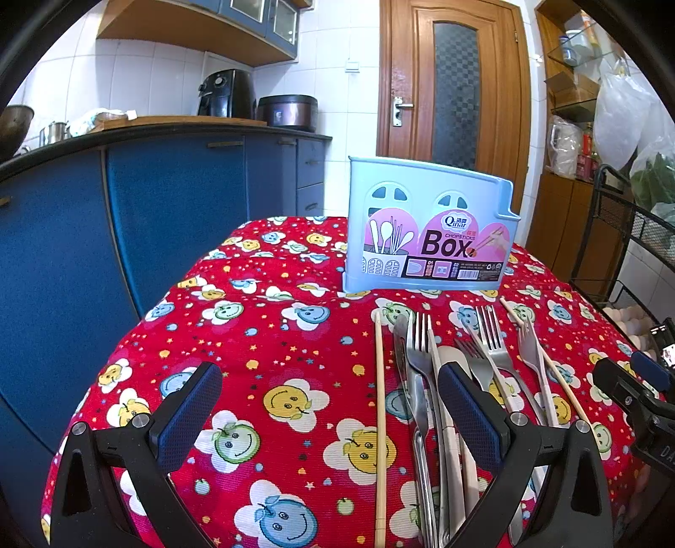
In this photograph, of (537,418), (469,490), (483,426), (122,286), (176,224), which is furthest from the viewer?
(176,224)

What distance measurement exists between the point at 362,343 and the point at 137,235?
497 mm

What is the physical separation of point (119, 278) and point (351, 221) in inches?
18.57

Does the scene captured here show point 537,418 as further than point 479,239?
No

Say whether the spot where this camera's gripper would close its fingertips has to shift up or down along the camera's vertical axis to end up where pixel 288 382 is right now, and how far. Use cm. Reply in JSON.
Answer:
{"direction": "down", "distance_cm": 2.6}

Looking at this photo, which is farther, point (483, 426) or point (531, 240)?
point (531, 240)

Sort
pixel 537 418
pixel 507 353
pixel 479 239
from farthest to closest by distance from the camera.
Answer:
pixel 479 239, pixel 507 353, pixel 537 418

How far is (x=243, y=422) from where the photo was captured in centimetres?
13.1

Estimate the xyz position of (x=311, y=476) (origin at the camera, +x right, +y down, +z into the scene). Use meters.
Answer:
(-0.011, 0.095, 0.106)

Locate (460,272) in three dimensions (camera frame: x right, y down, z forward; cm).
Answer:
(13.5, -1.7, 25.0)

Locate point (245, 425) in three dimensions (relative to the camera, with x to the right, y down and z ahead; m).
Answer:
(-0.049, 0.078, 0.129)

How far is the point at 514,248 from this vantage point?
429 millimetres

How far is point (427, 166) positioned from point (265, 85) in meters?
1.620

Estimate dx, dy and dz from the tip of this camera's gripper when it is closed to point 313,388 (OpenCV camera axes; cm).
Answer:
(-1.2, 2.9, 2.8)

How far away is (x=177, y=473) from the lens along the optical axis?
95 mm

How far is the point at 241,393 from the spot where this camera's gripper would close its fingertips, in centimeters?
6.7

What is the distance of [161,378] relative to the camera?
146mm

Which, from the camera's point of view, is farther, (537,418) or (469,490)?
(537,418)

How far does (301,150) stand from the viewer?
106.1 cm

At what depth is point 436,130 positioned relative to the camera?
3.698 ft

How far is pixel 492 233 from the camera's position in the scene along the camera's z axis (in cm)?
22.8

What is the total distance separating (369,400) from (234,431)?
8.4 cm

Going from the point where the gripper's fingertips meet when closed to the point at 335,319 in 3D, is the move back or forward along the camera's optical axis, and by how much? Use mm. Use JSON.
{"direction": "forward", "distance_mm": 81}

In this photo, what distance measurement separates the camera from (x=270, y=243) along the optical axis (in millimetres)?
398

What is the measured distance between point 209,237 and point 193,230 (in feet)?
0.232

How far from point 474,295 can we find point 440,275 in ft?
0.149

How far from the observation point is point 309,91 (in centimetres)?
119.2
